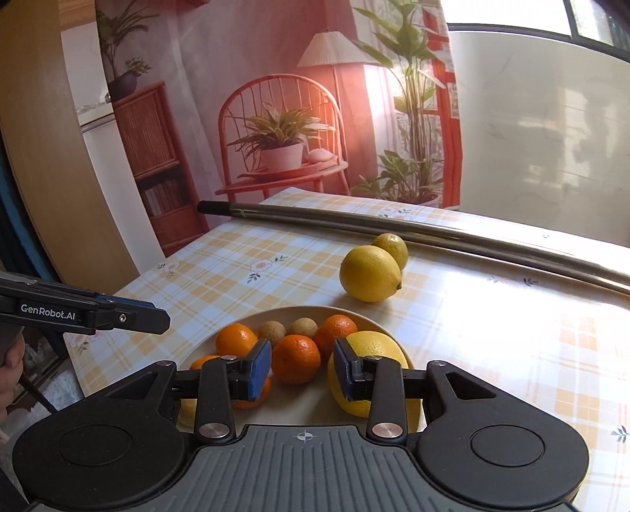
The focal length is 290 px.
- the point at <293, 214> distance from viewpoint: 48.7 centimeters
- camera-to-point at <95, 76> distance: 75.2 centimeters
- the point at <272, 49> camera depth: 72.4 centimeters
